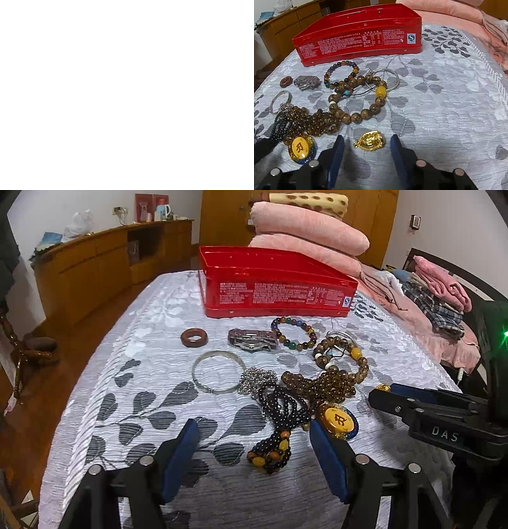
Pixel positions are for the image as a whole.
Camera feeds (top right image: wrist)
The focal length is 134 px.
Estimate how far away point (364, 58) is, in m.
0.230
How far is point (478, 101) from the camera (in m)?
0.130
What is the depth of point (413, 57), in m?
0.210
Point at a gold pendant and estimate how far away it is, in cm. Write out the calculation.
Pixel: (370, 143)
Edge pixels: (365, 132), (372, 151)
Apparent size = √((372 - 365)² + (151 - 132)²) = 20 px
Actual size ≈ 1.9 cm
Distance = focal length × actual size / apparent size = 134 × 1.9 / 20 = 12.7 cm
